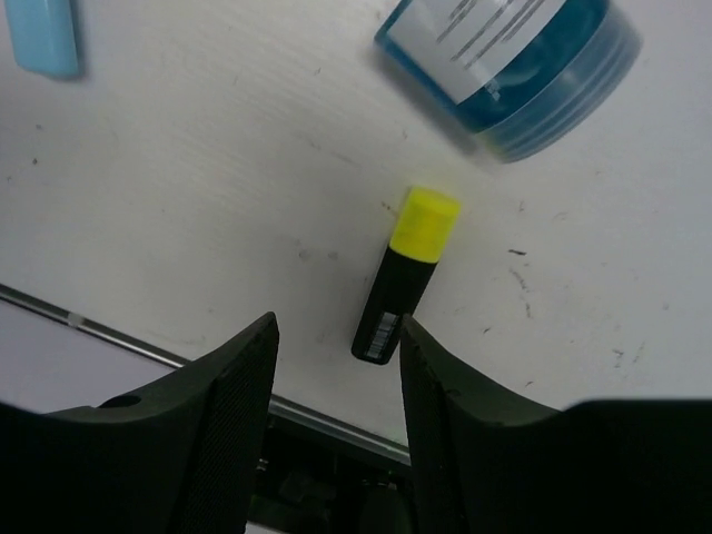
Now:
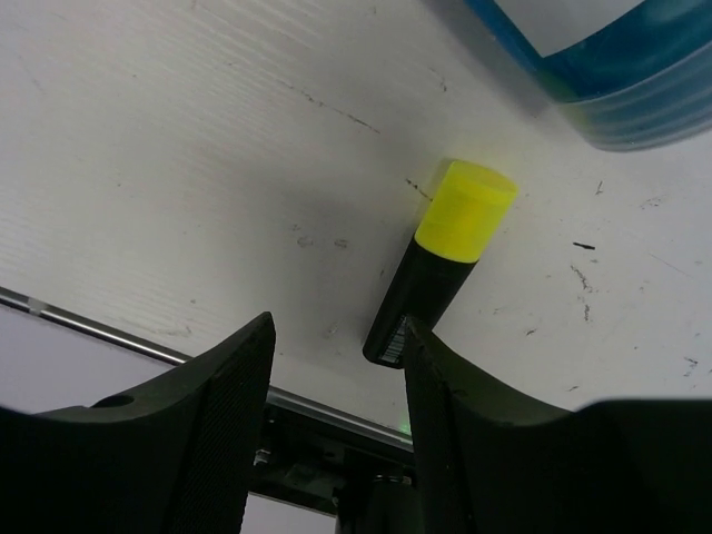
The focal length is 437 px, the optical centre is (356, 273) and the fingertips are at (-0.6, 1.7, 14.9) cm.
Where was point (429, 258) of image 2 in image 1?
[400, 260]
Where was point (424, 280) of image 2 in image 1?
[398, 279]
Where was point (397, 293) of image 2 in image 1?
[377, 292]
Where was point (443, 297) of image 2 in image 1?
[413, 294]
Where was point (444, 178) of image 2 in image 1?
[408, 199]
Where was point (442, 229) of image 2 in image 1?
[409, 236]
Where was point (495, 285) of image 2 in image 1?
[453, 287]
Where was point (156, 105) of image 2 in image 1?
[200, 149]
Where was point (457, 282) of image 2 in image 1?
[424, 280]
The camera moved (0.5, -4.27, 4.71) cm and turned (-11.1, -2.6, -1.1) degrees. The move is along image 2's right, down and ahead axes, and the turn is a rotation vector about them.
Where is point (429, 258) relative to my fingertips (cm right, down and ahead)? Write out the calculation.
In image 1: (400, 260)
Lens distortion: small
With the camera's turn undone = (400, 260) rotated by (11.1, 2.6, 1.1) degrees = (423, 174)
Parallax in y = 174 - 258 = -84 px
Pixels from centre = 174 - 273 = -99 px
Depth = (focal length * move down - pixels from centre * move ahead) / parallax = (437 * (-4.27) - (-99) * 4.71) / (-84) = (-1865.99 - (-466.29)) / (-84) = -1399.7 / (-84) = 16.7 cm
Right of the camera = (x - centre x) * depth / focal length = (429 - 356) * 16.7 / 437 = 2.8 cm
Down from the camera = (y - centre y) * depth / focal length = (258 - 273) * 16.7 / 437 = -0.6 cm
From the fingertips = (right, down, depth) - fingertips = (2.8, -0.6, 16.7) - (-0.6, 1.7, 14.9) = (3.4, -2.3, 1.8) cm
Between the fingers? no
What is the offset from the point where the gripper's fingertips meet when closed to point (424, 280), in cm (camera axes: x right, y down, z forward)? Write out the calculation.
In image 1: (398, 279)
Lens distortion: small
With the camera's turn undone = (398, 279) rotated by (11.1, 2.6, 1.1) degrees = (420, 194)
Parallax in y = 194 - 280 = -86 px
Pixels from centre = 194 - 273 = -79 px
Depth = (focal length * move down - pixels from centre * move ahead) / parallax = (437 * (-4.27) - (-79) * 4.71) / (-86) = (-1865.99 - (-372.09)) / (-86) = -1493.9 / (-86) = 17.4 cm
Right of the camera = (x - centre x) * depth / focal length = (424 - 356) * 17.4 / 437 = 2.7 cm
Down from the camera = (y - centre y) * depth / focal length = (280 - 273) * 17.4 / 437 = 0.3 cm
From the fingertips = (right, down, depth) - fingertips = (2.7, 0.3, 17.4) - (-0.6, 1.7, 14.9) = (3.3, -1.4, 2.5) cm
Between the fingers? no
